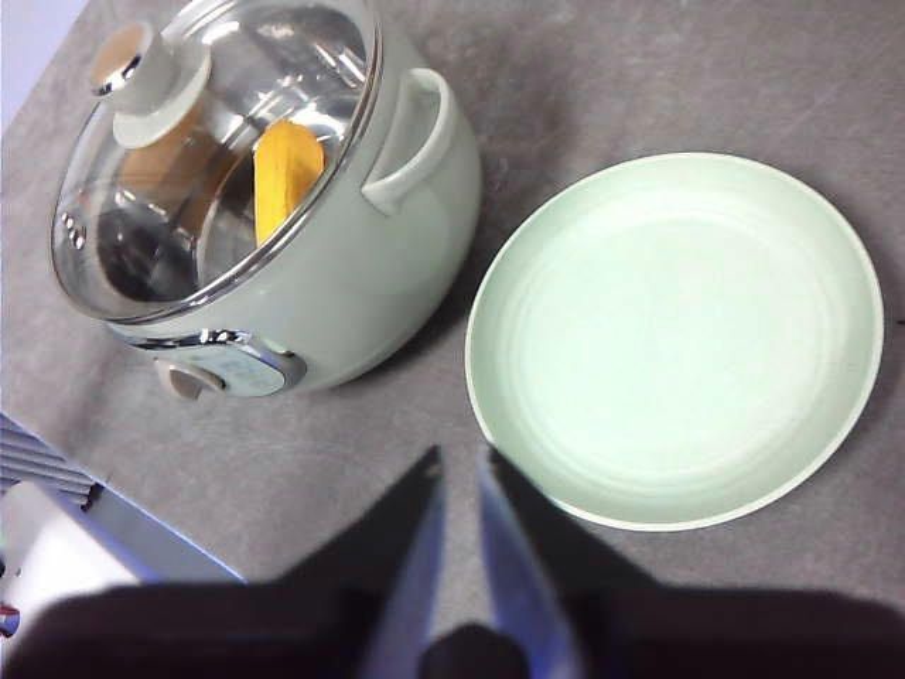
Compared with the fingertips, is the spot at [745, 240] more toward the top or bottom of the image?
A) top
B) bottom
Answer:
A) top
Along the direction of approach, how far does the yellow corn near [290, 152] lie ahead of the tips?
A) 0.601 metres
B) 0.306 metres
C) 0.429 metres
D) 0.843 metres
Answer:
B) 0.306 metres
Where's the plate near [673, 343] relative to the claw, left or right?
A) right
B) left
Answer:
A) right
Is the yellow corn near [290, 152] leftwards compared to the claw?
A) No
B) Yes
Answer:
B) Yes
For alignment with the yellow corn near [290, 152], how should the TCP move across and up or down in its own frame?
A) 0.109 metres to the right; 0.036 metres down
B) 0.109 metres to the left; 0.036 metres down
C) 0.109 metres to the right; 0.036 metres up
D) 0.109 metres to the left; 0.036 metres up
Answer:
D) 0.109 metres to the left; 0.036 metres up
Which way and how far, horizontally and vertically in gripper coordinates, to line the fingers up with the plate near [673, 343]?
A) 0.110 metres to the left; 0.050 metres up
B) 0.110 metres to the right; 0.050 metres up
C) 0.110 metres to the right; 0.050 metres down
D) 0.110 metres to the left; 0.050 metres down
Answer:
C) 0.110 metres to the right; 0.050 metres down
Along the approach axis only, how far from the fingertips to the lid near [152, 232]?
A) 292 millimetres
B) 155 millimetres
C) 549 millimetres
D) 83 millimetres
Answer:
A) 292 millimetres
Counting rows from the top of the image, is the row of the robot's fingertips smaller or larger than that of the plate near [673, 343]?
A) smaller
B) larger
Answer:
B) larger
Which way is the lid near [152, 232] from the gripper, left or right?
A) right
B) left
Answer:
B) left
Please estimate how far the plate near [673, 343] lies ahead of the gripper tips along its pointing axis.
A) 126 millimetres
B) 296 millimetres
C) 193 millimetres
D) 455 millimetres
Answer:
C) 193 millimetres
